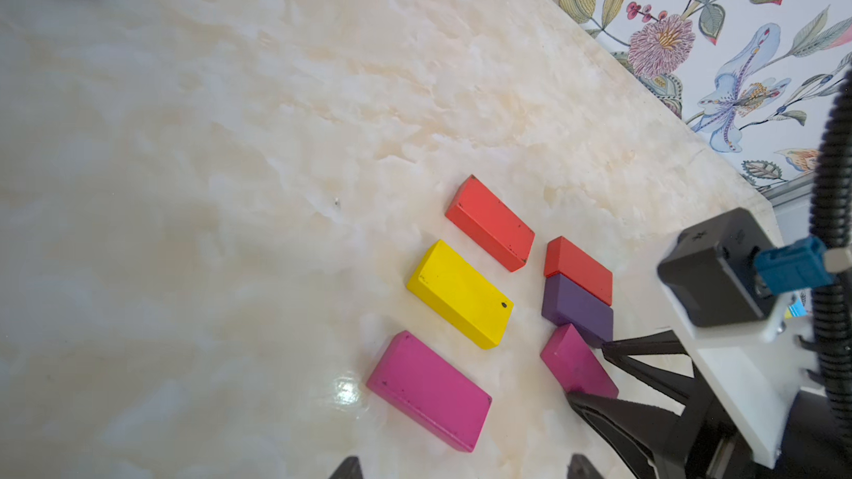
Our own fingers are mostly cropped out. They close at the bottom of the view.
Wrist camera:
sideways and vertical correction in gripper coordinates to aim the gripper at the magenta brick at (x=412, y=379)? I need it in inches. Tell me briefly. It's 1.0 inches to the left and 1.0 inches down.
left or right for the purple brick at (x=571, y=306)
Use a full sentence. For alignment with the purple brick at (x=571, y=306), the direction of travel is right.
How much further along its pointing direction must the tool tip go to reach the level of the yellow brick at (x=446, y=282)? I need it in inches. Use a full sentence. The approach-axis offset between the TCP and the yellow brick at (x=446, y=282) is 4.3 inches.
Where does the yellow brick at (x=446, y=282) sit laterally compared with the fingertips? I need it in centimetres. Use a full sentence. The lateral shift required before the jaws line up with the yellow brick at (x=446, y=282) is 1.1 centimetres to the left.
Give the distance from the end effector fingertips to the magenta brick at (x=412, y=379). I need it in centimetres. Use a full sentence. The distance from the fingertips to the magenta brick at (x=412, y=379) is 7.4 centimetres.
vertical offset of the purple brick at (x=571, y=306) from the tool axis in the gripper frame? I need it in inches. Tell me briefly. Shift 1.4 inches down.
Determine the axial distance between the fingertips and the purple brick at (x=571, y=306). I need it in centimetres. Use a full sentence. Moving straight along its axis, the tool tip reaches the level of the purple brick at (x=571, y=306) after 14.6 centimetres.
